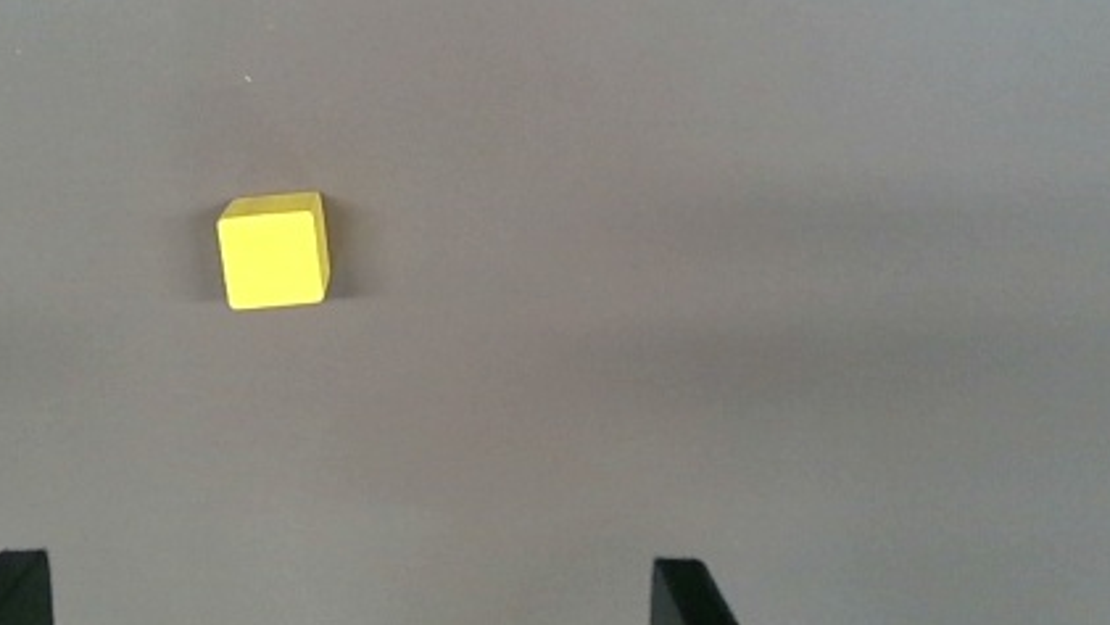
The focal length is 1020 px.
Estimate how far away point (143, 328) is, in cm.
58.5
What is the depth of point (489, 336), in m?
0.589
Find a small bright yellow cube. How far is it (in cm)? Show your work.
Location: (272, 236)
Endpoints: (222, 255), (325, 246)
Size in the image = √((325 − 222)² + (255 − 246)²) = 103 px
Physical size ≈ 5.2 cm
Depth = focal length × physical size / size in the image = 1020 × 5.2 / 103 = 51.5 cm
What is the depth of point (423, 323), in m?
0.587
